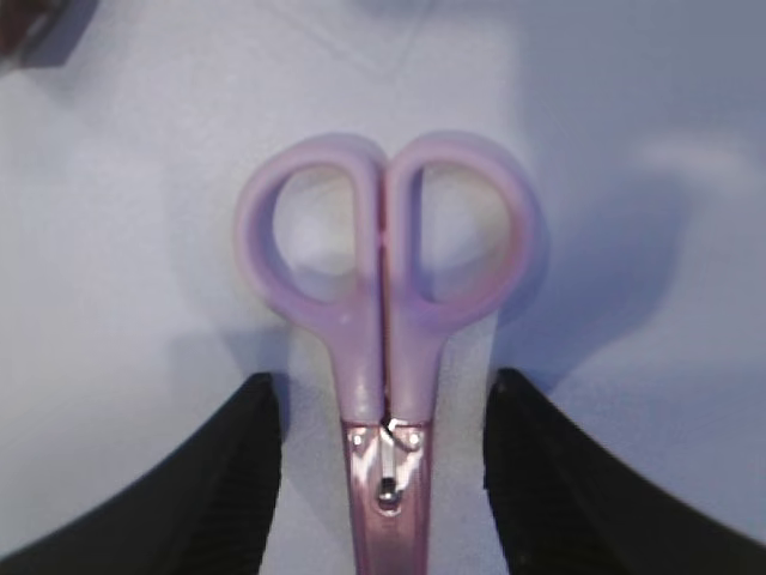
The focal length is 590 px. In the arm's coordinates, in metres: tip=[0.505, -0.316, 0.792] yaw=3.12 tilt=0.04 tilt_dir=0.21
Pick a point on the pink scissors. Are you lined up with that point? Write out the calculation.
Pink scissors: pixel (385, 347)
Going straight down, the gripper lands at: (380, 388)
Gap right in the image ≈ 0.001 m
Gap up in the image ≈ 0.013 m
Image right, in the arm's axes = (cos(yaw), sin(yaw)) = (cos(3.12), sin(3.12)) = (-1.000, 0.022)
Image up, in the arm's axes = (-sin(yaw), cos(yaw)) = (-0.022, -1.000)
Move = gap right × image right + gap up × image up = 0.001 × (-1.000, 0.022) + 0.013 × (-0.022, -1.000) = (-0.001, -0.013) m
Goal = tip + move = (0.505, -0.316) + (-0.001, -0.013) = (0.504, -0.329) m
Length of the move = √((-0.001)² + (-0.013)²) = 0.013 m
Lined up (within 0.02 m)? 0.013 < 0.02, so yes
